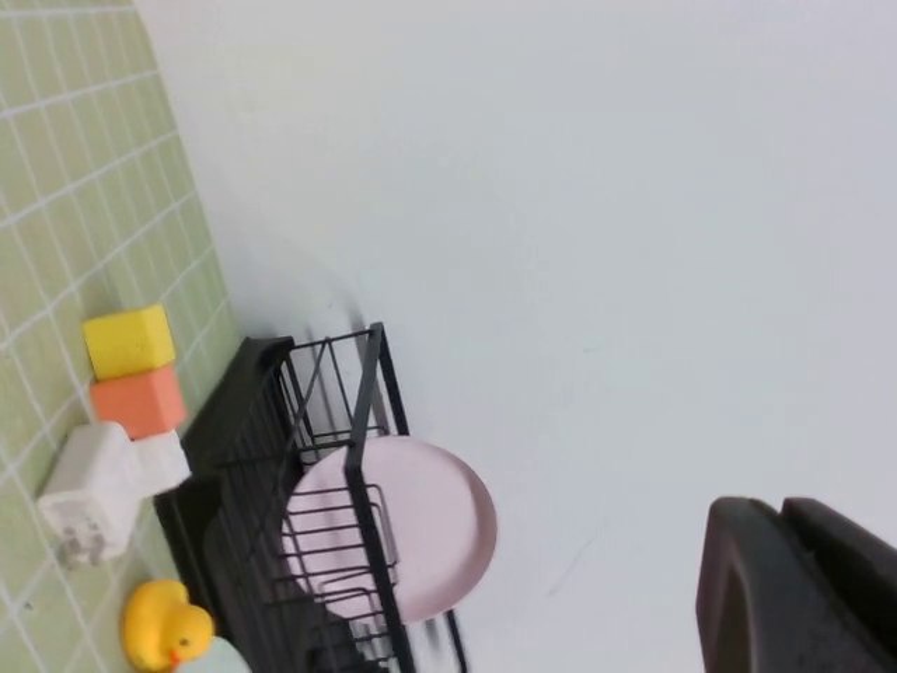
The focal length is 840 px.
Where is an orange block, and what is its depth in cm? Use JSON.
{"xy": [145, 403], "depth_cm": 48.5}
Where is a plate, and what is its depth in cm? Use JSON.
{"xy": [435, 508], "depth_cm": 75.0}
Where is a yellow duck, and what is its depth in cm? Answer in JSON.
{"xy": [166, 631], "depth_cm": 46.2}
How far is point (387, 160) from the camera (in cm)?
76.1
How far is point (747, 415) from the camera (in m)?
0.853
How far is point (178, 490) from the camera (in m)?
0.539
